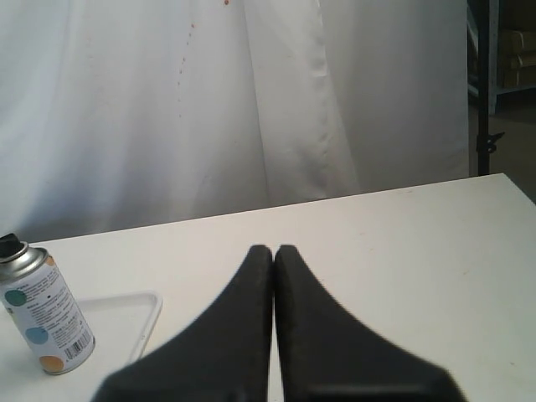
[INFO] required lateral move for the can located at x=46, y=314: left
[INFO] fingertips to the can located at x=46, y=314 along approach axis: 24.7 centimetres
